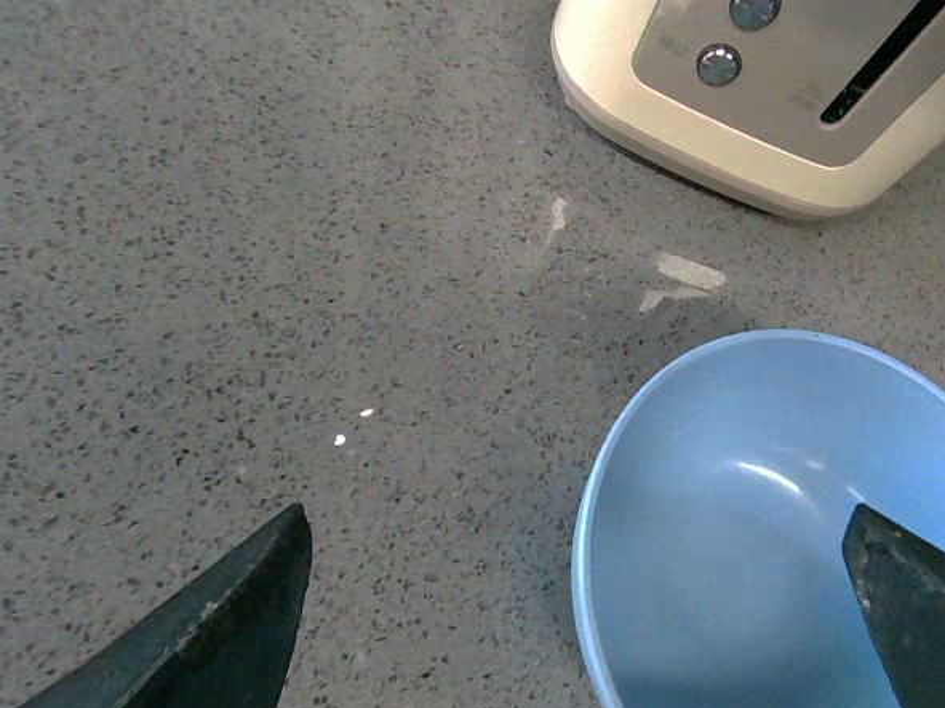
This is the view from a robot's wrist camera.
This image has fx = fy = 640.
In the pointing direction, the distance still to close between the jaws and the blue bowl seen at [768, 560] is 7.5 centimeters.
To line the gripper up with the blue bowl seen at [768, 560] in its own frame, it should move 7.5 centimeters right and 8.2 centimeters down.
